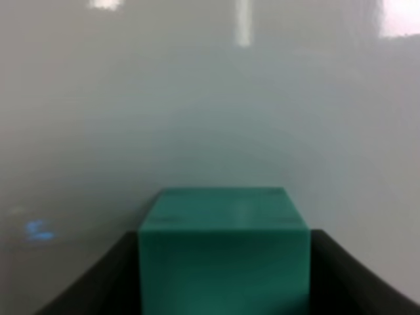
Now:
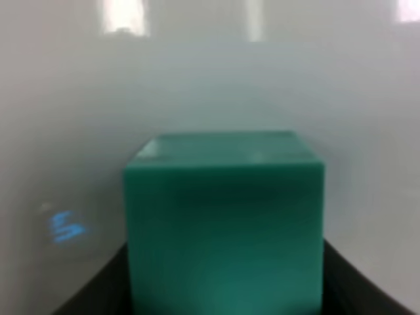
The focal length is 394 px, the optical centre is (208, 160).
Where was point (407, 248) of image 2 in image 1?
out of view
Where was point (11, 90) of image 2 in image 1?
out of view
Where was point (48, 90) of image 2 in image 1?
out of view
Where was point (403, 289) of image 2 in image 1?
out of view
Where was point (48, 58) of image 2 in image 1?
out of view
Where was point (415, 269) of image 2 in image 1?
out of view
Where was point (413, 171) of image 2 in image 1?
out of view
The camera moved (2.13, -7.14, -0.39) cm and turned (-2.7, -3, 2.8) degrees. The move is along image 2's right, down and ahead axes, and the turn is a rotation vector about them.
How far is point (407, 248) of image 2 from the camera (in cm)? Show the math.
In image 1: out of view, so can't triangulate
Estimated depth: about 13.1 cm
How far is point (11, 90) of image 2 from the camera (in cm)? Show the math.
In image 1: out of view, so can't triangulate
Estimated depth: about 11.8 cm
